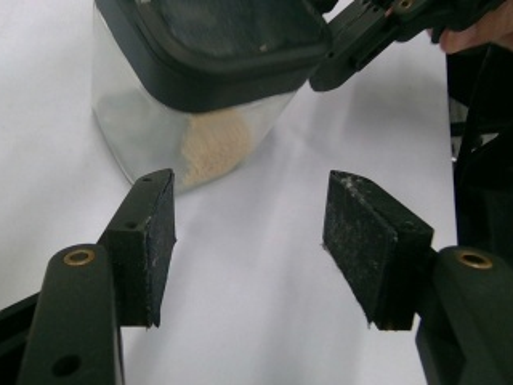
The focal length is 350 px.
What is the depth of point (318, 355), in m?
0.164
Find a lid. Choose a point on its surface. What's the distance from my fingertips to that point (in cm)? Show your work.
Where the fingertips would meet: pixel (247, 198), depth ≈ 11.2 cm
Lid: pixel (220, 53), depth ≈ 10.7 cm
Ahead = object depth - fingertip depth = 10.7 - 11.2 = -0.5 cm
Right of the fingertips ≈ -0.9 cm
Down from the fingertips ≈ -4.5 cm
Straight-line distance = √(ahead² + right² + down²) = √((-0.5)² + (-0.9)² + (-4.5)²) = 4.6 cm
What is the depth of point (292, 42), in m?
0.121
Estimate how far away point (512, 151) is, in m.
0.373
